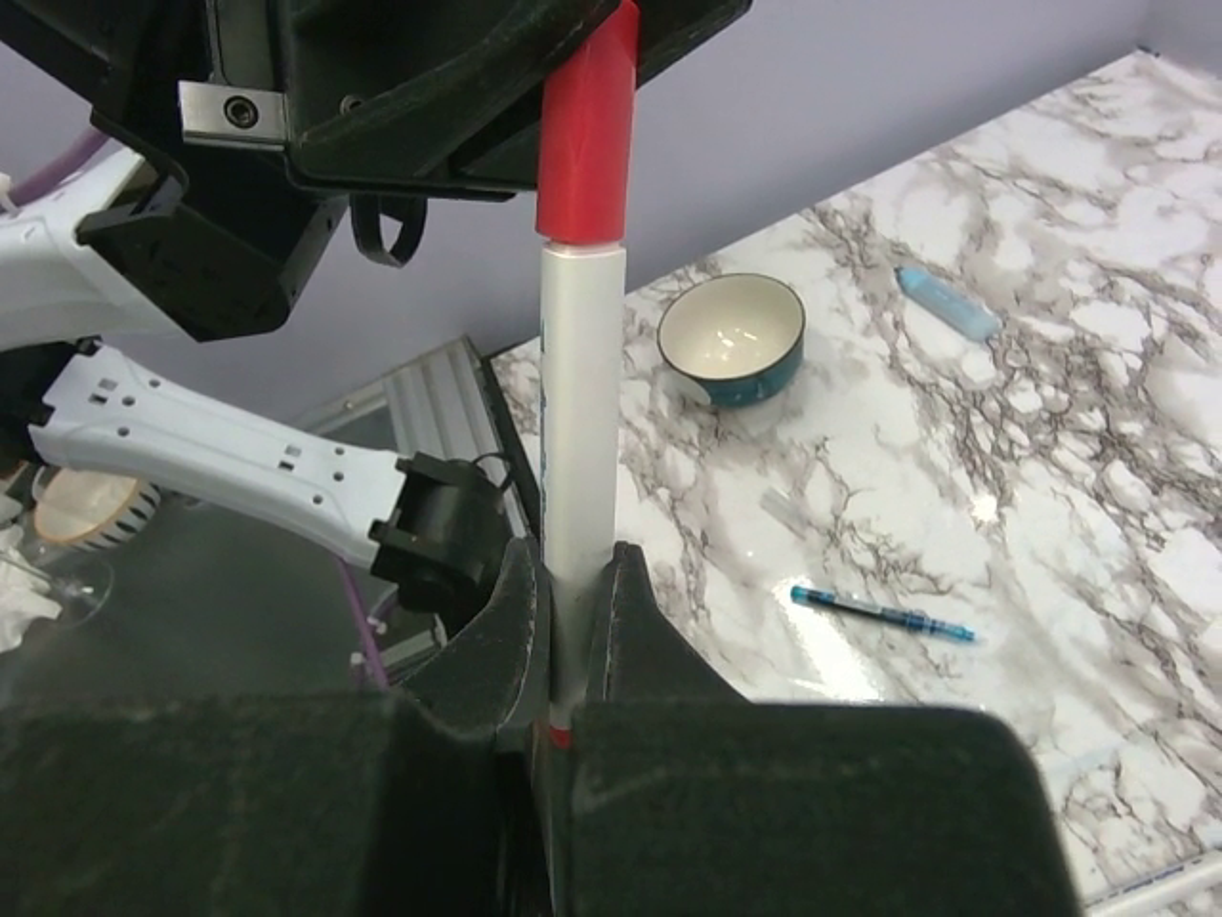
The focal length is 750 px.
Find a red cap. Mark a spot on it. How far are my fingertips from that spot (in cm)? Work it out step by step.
Where the fingertips would meet: at (585, 562), depth ≈ 14.9 cm
Red cap: at (587, 94), depth ≈ 9.6 cm
Ahead = object depth - fingertip depth = 9.6 - 14.9 = -5.3 cm
Right of the fingertips ≈ 0.2 cm
Down from the fingertips ≈ -6.7 cm
Distance = √(ahead² + right² + down²) = √((-5.3)² + 0.2² + (-6.7)²) = 8.5 cm
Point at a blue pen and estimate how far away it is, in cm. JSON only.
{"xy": [905, 619], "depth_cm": 47.9}
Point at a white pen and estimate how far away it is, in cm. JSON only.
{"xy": [1152, 887], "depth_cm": 37.2}
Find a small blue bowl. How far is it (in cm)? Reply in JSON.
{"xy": [732, 335], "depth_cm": 61.7}
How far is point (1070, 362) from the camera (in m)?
0.556
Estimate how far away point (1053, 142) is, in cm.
68.8
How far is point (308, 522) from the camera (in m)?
0.439
